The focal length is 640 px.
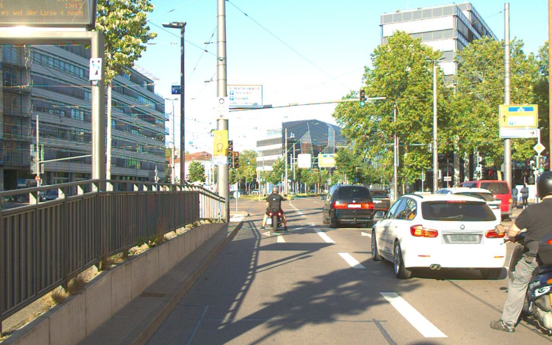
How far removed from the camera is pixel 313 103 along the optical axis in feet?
108

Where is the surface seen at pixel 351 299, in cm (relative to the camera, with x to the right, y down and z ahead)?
(107, 172, 908)

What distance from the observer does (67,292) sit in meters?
5.71

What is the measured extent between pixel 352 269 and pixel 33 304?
27.1 feet

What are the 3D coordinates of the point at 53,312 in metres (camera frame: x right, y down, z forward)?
(-1.82, 1.09, 5.27)

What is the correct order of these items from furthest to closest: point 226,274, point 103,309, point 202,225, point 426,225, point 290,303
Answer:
point 202,225 > point 226,274 > point 426,225 > point 290,303 > point 103,309

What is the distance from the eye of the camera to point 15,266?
4.65 m

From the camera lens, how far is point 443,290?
1008 centimetres

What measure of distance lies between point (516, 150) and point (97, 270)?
2619 inches

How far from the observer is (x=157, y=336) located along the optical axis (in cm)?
669

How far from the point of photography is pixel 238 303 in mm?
8855

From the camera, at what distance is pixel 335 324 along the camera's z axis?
24.3ft

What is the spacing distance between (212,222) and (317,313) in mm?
11985

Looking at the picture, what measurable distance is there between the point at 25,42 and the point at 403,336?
5.43 metres

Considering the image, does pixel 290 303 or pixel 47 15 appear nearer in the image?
pixel 47 15

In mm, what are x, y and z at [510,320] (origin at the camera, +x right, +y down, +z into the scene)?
(2599, 1565, 7061)

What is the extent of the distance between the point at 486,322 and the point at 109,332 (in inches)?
170

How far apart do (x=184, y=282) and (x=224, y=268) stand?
2879mm

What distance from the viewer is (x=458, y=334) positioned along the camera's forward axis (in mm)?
6952

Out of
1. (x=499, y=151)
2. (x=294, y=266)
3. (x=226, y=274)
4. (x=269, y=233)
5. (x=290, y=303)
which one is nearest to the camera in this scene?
(x=290, y=303)

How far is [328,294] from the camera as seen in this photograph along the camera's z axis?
9.50m

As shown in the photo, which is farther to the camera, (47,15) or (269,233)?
(269,233)
